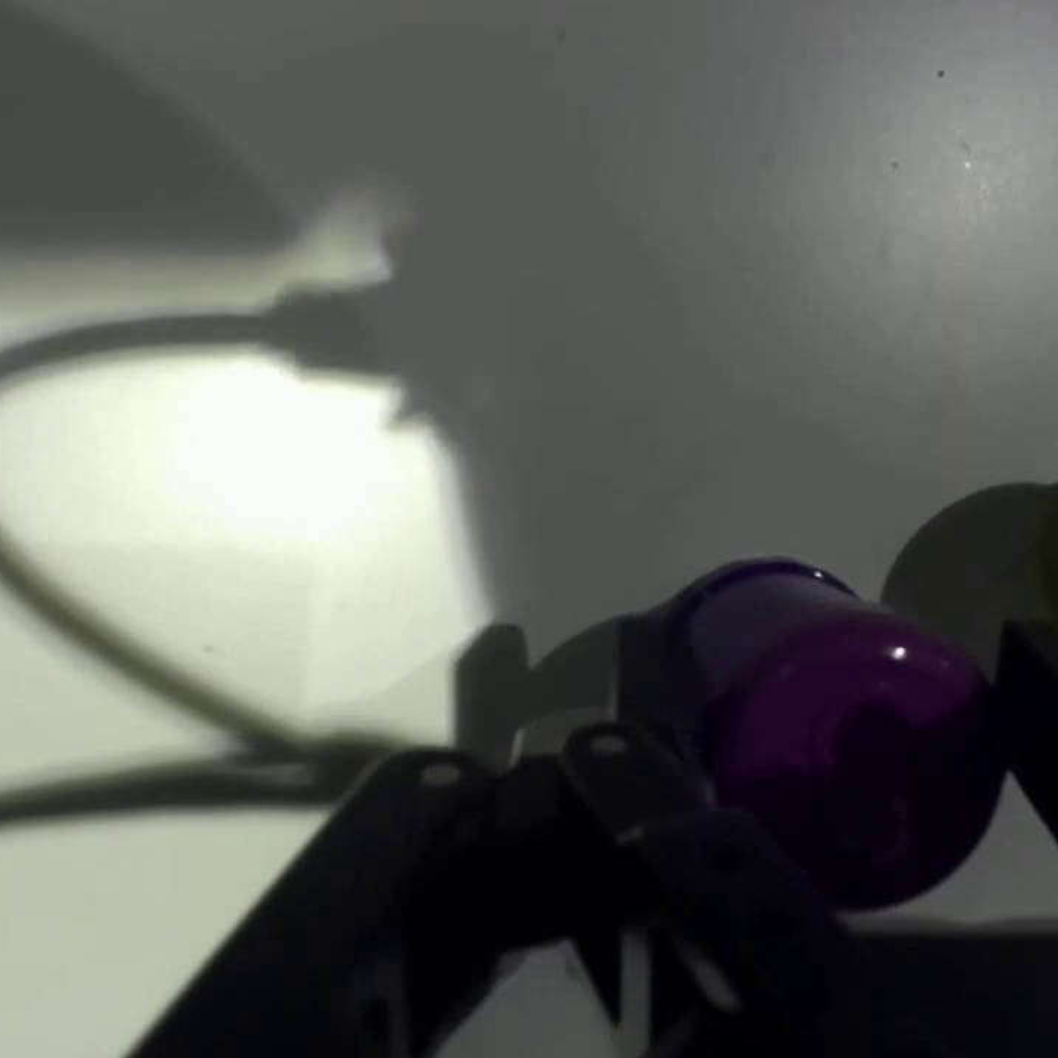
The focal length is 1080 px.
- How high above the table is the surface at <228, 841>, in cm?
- 0.0 centimeters
